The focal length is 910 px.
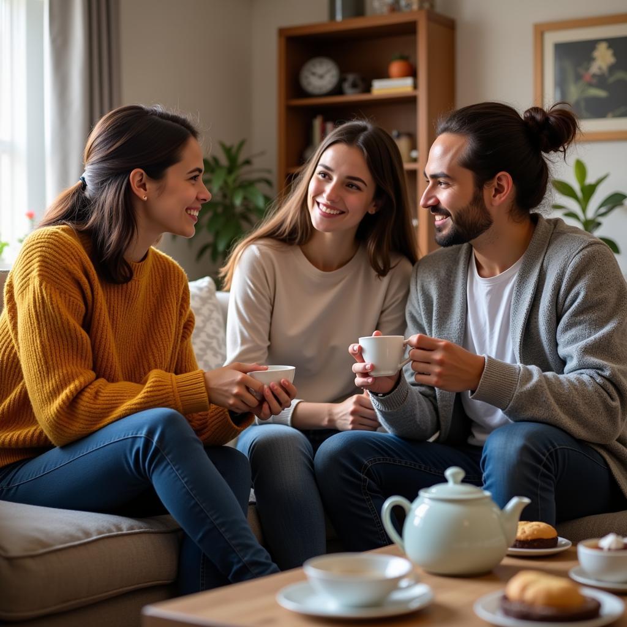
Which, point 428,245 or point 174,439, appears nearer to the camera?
point 174,439

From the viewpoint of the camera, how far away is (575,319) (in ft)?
6.62

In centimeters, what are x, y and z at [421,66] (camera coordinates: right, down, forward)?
(54, -124, 457)

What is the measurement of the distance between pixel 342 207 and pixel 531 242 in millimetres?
515

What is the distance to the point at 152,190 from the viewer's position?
2.05 meters

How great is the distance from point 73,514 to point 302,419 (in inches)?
27.1

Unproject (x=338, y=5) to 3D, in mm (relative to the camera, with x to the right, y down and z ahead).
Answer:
(132, -1640, 4863)

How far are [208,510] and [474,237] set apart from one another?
99cm

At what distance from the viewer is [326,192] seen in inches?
94.8

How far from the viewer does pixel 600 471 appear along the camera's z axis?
1953 mm

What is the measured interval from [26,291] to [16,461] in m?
0.37

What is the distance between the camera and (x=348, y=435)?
2.09m

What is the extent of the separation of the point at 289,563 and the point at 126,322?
0.64m

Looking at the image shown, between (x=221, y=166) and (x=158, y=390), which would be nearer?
(x=158, y=390)

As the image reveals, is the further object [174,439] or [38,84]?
[38,84]

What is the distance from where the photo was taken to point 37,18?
4059mm

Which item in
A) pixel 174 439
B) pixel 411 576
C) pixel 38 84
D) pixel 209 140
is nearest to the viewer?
pixel 411 576

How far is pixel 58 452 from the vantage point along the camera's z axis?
1.82 metres

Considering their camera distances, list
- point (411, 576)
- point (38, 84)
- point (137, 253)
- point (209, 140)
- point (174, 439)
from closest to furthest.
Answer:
point (411, 576) < point (174, 439) < point (137, 253) < point (38, 84) < point (209, 140)

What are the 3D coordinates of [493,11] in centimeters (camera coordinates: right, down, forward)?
(94, -158, 477)

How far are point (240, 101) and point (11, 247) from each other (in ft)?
6.21

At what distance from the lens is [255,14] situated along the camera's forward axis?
5.45 meters

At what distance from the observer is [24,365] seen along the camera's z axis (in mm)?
1798
